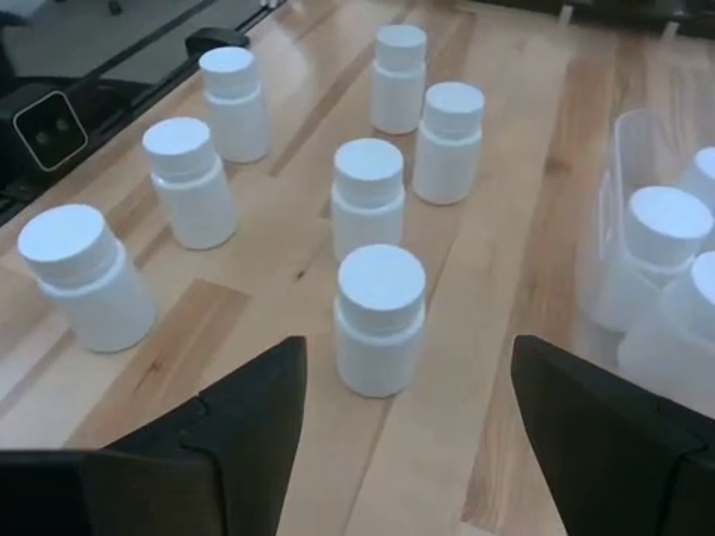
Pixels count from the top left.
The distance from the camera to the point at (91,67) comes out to 216.2 centimeters.
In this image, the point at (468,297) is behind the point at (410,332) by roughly 7.7 centimeters.
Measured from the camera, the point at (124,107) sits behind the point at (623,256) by 18.0 centimeters.
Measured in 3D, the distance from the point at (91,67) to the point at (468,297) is 243.4 centimeters.
